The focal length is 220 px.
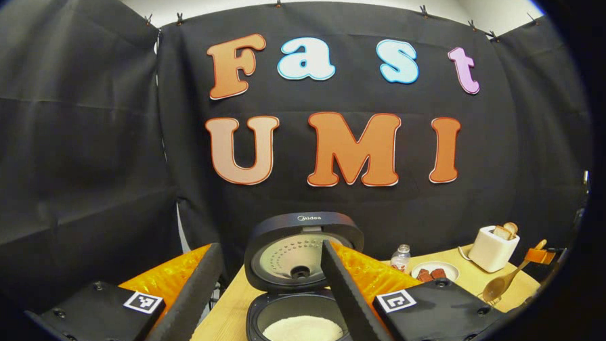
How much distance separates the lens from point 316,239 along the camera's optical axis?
385 mm

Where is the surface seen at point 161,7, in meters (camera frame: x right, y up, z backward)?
(-0.804, 1.124, -0.721)

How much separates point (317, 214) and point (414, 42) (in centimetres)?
95.7

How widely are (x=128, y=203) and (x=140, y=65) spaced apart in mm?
719

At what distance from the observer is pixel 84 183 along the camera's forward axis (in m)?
0.395

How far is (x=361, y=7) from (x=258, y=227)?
1.112 metres

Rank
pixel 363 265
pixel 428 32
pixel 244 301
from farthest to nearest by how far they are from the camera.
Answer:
pixel 428 32 > pixel 244 301 > pixel 363 265

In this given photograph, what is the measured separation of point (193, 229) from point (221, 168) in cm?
41.9

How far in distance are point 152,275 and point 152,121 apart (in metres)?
0.988

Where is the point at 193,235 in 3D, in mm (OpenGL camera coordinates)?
(-551, -403, -981)

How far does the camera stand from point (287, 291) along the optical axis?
1.376ft

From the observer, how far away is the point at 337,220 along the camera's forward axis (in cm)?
35.6

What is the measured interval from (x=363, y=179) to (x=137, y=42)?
4.061ft

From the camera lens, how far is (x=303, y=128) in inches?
32.35

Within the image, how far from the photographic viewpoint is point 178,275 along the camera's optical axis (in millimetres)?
97

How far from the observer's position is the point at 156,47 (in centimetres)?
77.2

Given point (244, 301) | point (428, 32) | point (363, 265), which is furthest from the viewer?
point (428, 32)

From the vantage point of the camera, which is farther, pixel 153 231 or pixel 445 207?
pixel 445 207

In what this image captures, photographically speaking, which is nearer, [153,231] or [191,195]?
[153,231]

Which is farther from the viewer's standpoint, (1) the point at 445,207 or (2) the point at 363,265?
(1) the point at 445,207

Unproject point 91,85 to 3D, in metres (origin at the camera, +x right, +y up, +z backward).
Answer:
(-0.696, 0.314, -0.401)

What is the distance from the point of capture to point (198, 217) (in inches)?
38.26

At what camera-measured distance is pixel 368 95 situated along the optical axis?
0.784 meters
